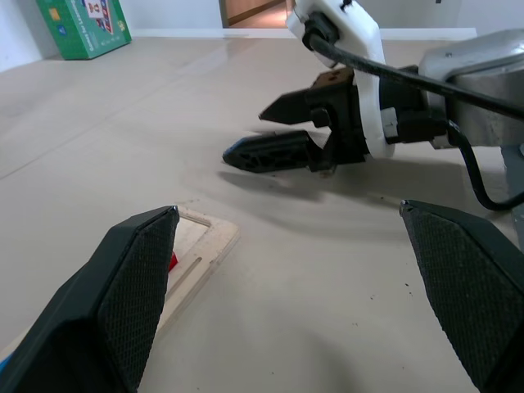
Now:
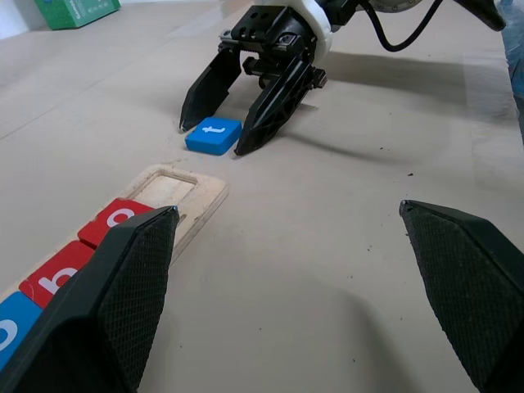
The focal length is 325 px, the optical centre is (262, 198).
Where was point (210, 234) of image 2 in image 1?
[224, 277]
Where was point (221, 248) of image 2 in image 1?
[234, 292]
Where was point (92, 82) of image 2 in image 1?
[106, 116]
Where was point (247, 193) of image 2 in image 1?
[258, 238]
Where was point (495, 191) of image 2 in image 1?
hidden
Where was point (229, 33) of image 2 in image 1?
moved
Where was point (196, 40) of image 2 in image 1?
[205, 79]
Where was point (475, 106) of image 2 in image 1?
hidden
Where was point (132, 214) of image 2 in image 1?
hidden
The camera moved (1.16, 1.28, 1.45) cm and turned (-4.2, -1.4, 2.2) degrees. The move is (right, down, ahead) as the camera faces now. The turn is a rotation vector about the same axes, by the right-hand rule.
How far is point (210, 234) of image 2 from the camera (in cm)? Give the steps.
In image 1: (224, 277)
Lens distortion: small
With the camera's turn undone = (224, 277) rotated by (4.2, 1.4, -2.2) degrees = (235, 253)
Disparity in x = 235 - 210 = 25 px
Pixels from centre = 235 - 262 = -27 px
Depth = (focal length * move right - pixels from centre * move ahead) / disparity = (325 * 1.16 - (-27) * 1.45) / 25 = (377 - (-39.15)) / 25 = 416.15 / 25 = 16.6 cm
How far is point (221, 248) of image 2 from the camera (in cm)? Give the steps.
In image 1: (234, 292)
Lens distortion: small
With the camera's turn undone = (234, 292) rotated by (4.2, 1.4, -2.2) degrees = (246, 267)
Disparity in x = 246 - 221 = 25 px
Pixels from centre = 246 - 262 = -16 px
Depth = (focal length * move right - pixels from centre * move ahead) / disparity = (325 * 1.16 - (-16) * 1.45) / 25 = (377 - (-23.2)) / 25 = 400.2 / 25 = 16.0 cm
